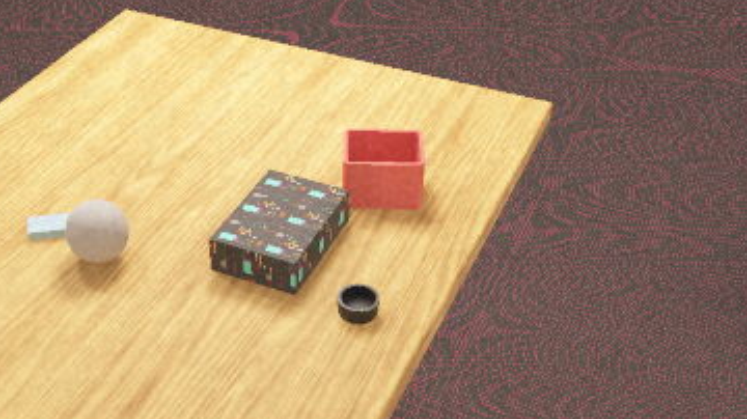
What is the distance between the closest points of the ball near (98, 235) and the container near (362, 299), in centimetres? 23.2
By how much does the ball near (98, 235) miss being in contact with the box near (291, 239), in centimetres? 8.9
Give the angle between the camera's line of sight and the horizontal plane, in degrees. 36
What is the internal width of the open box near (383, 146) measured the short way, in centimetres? 6.4
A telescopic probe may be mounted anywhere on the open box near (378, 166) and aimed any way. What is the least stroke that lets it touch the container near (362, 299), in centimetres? 15.3
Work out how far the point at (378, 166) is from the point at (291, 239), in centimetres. 14.6
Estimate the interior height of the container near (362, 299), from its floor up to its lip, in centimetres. 1.4
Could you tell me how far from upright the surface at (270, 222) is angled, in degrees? 90
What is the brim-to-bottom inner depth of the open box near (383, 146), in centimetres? 5.5
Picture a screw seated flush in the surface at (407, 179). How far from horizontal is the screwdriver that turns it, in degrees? 0
